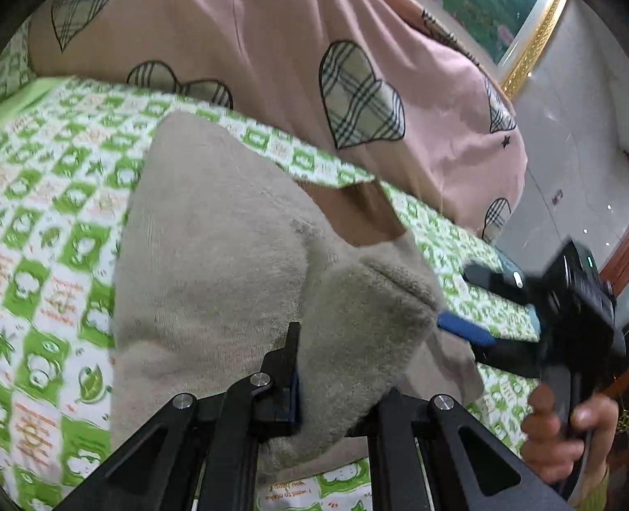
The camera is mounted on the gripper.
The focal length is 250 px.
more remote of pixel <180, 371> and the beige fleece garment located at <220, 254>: The beige fleece garment located at <220, 254>.
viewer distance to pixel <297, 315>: 155 millimetres.
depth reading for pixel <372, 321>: 67 millimetres.
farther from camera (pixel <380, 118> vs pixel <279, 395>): Pixel <380, 118>.
